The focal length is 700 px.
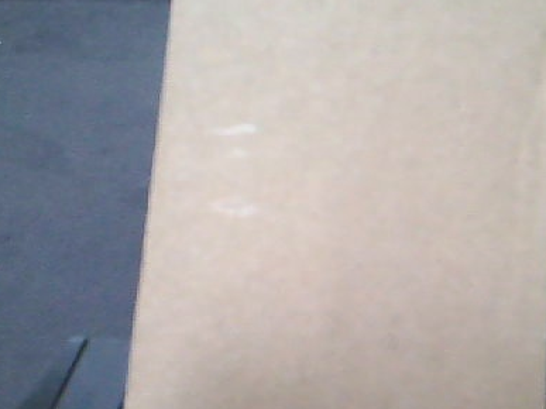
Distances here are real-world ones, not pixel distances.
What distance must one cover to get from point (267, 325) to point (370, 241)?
0.016 m

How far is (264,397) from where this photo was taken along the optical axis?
83mm

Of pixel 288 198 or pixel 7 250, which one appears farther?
pixel 7 250

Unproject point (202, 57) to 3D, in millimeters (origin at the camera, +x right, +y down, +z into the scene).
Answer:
(-9, -18, 88)

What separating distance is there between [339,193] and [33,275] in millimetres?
579

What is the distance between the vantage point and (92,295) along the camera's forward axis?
589mm

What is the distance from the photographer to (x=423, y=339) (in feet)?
0.267

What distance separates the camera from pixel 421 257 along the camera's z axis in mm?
82

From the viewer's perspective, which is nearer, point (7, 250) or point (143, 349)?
point (143, 349)

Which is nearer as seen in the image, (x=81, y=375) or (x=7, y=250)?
(x=81, y=375)

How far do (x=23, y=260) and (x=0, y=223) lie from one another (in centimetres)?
6.5

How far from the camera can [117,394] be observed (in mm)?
92

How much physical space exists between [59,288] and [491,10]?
0.566m

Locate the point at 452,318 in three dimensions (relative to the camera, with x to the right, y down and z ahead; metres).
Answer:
(0.021, 0.013, 0.081)

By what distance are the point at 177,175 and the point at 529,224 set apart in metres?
0.043

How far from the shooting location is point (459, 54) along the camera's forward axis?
8.3 centimetres

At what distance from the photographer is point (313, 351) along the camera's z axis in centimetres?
8.3

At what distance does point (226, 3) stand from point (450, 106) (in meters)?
0.031

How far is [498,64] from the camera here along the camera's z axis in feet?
0.272

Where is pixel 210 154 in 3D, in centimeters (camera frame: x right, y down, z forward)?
(-0.8, -0.6, 8.6)

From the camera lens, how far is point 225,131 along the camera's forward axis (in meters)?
0.086
